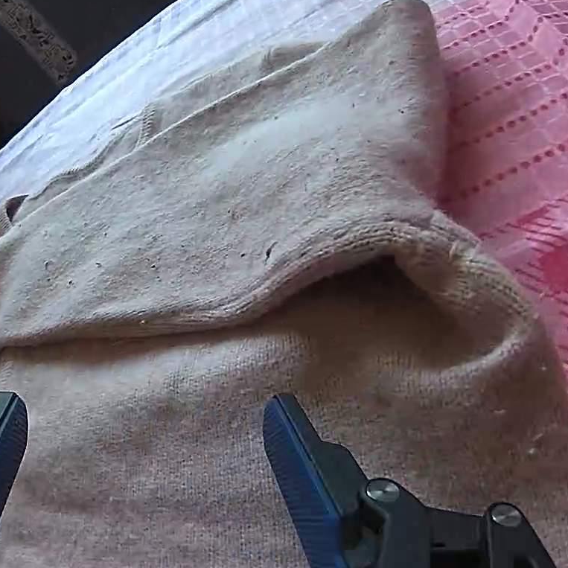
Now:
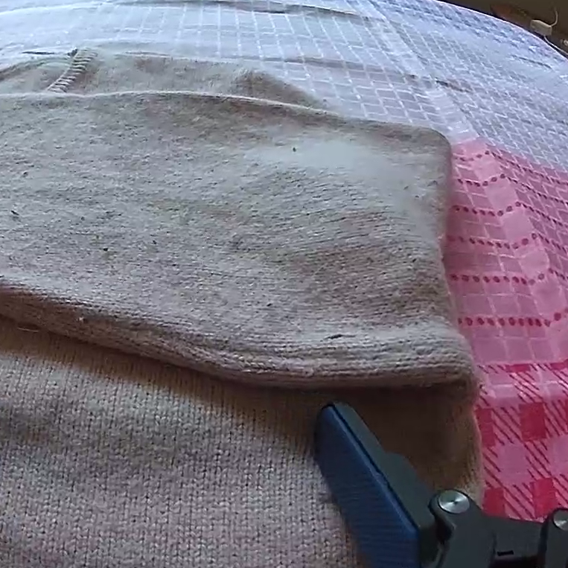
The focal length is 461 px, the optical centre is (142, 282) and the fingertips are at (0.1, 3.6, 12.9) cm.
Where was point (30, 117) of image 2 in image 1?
[101, 189]
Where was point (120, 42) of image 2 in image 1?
[178, 80]
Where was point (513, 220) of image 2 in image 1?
[542, 38]
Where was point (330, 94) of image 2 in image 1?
[347, 25]
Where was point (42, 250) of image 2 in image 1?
[118, 284]
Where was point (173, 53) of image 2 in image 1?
[219, 66]
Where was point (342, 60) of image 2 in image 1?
out of view
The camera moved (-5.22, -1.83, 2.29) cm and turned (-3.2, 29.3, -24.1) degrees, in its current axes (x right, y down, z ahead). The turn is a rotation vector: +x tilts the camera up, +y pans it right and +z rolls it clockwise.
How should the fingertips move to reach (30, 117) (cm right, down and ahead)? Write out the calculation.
In image 1: (101, 189)
Lens distortion: too large to triangulate
Estimated depth ≈ 19.1 cm
Right of the camera ≈ -5.0 cm
Down from the camera ≈ -7.4 cm
Offset = (right, down, depth) − fingertips = (-5.0, -7.4, 19.1) − (0.1, 3.6, 12.9) = (-5.1, -11.0, 6.2) cm
Would closing now pinch that exact spot? no
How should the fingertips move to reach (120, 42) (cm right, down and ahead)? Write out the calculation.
In image 1: (178, 80)
Lens distortion: too large to triangulate
Estimated depth ≈ 27.8 cm
Right of the camera ≈ -1.5 cm
Down from the camera ≈ -16.1 cm
Offset = (right, down, depth) − fingertips = (-1.5, -16.1, 27.8) − (0.1, 3.6, 12.9) = (-1.6, -19.7, 14.9) cm
Would closing now pinch that exact spot? no
